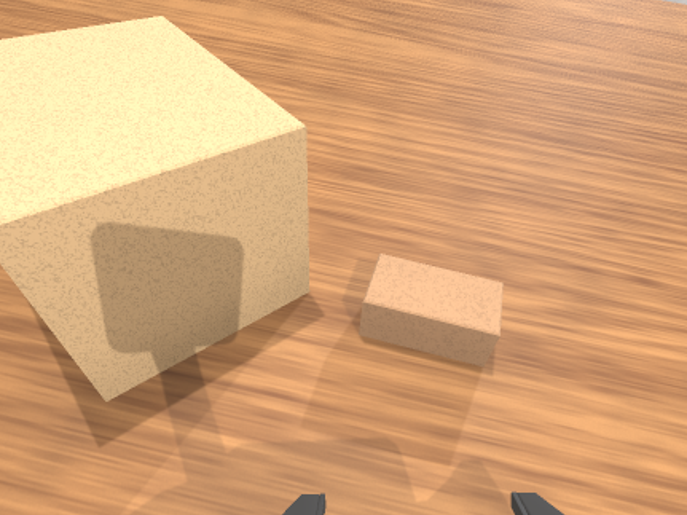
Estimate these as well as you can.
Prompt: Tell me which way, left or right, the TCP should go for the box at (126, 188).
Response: Left.

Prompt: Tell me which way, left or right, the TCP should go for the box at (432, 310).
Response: Right.

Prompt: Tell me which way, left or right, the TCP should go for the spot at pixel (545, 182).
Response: Right.

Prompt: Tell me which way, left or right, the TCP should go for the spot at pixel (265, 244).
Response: Left.

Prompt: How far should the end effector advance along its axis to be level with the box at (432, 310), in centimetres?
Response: 5.6 cm.

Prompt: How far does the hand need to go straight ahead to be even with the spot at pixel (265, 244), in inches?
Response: 2.0 in.

